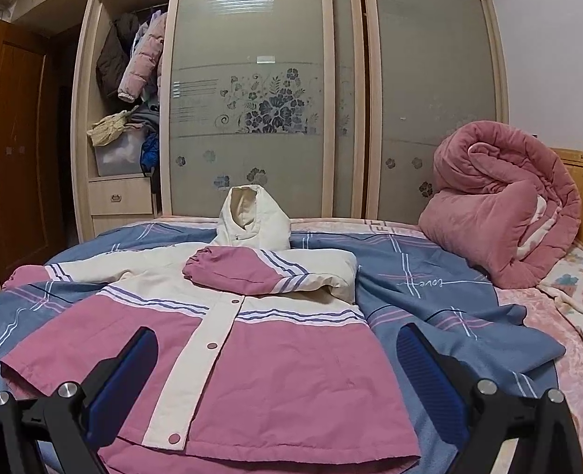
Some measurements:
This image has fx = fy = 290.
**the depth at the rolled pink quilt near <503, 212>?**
About 67.9 centimetres.

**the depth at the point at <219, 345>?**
About 38.6 centimetres.

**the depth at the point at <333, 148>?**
About 124.0 centimetres.

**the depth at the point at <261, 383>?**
About 31.2 centimetres.

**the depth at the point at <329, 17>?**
About 105.9 centimetres.

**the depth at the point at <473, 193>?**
About 84.9 centimetres.

